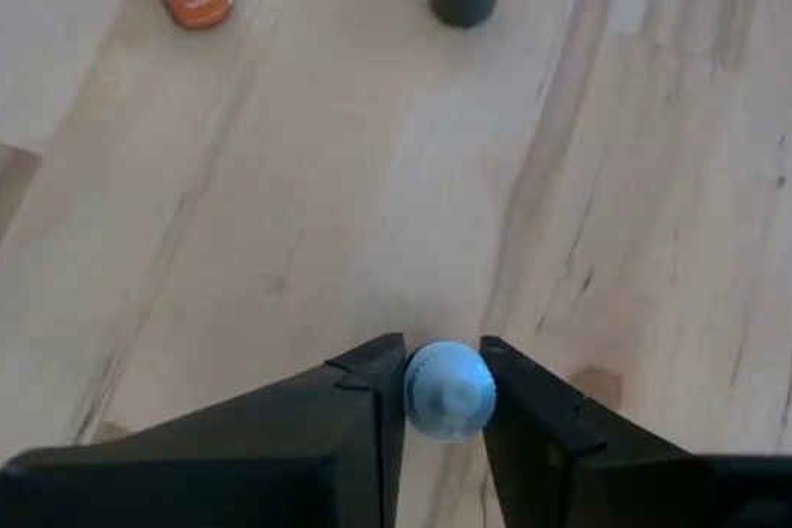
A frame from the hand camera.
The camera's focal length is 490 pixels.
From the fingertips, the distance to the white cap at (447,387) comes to 1 inch.
